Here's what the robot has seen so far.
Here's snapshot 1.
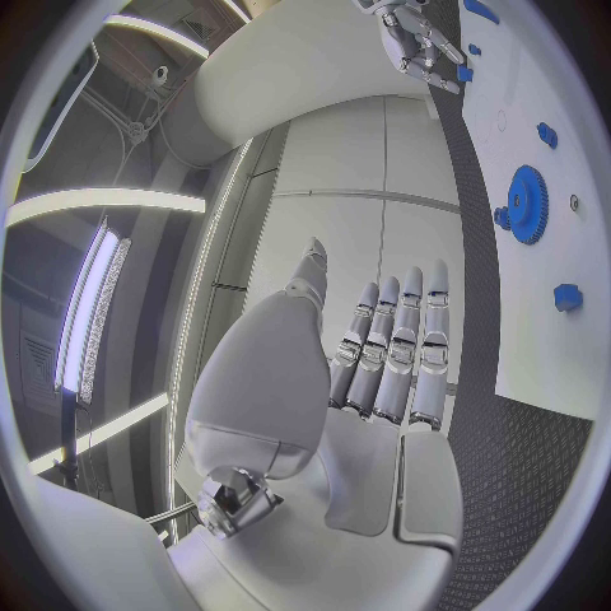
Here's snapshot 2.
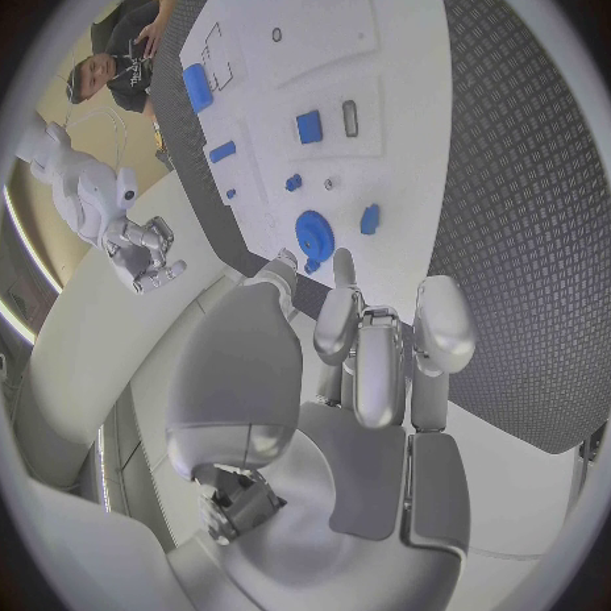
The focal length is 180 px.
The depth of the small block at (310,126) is 12.3 cm.
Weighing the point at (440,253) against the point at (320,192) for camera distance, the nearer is the point at (440,253).
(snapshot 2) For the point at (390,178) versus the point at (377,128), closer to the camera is the point at (377,128).
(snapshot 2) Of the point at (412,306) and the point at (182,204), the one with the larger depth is the point at (182,204).
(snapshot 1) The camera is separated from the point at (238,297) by 157.8 cm.
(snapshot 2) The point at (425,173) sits 10.4 cm from the camera.
